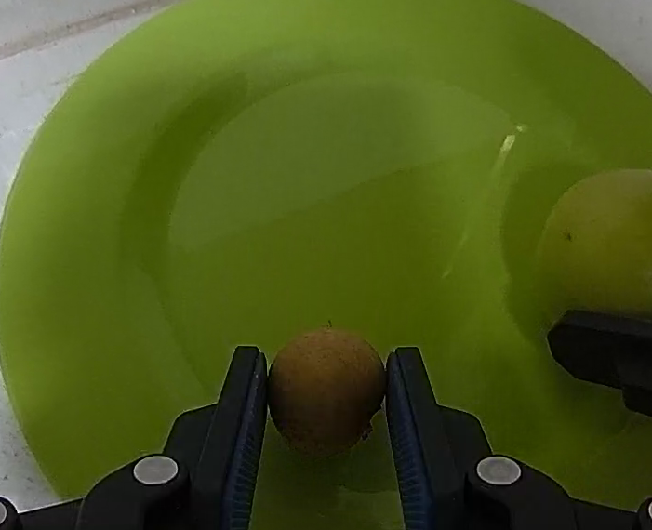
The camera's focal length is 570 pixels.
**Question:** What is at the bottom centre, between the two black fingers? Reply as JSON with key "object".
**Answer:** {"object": "small round brownish-orange fruit"}

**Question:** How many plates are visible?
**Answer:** Just one

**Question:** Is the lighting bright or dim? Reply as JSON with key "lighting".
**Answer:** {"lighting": "dim"}

**Question:** For my depth test, please say which of the lime green plate at x=333, y=109 and the spot at x=626, y=244 is the farther object.
**Answer:** lime green plate

**Question:** How far off is the spot at x=626, y=244 from the lime green plate at x=333, y=109 in centimetres? A rough figure will do. Number only.
**Answer:** 10

